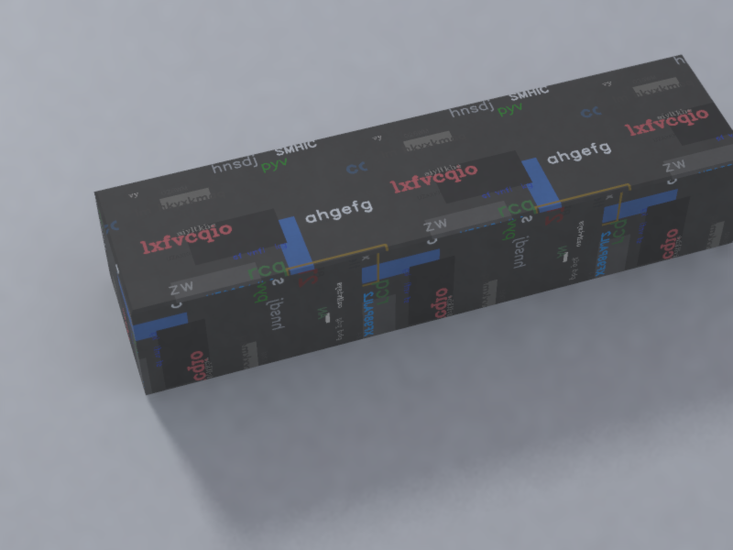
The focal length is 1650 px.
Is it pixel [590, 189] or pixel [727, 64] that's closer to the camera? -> Pixel [590, 189]
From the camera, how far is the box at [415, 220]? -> 45.0 cm
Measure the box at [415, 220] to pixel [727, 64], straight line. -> 15.2 cm
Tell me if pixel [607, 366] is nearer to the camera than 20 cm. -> No
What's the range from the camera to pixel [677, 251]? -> 48.7 cm
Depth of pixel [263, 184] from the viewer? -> 45.9 cm
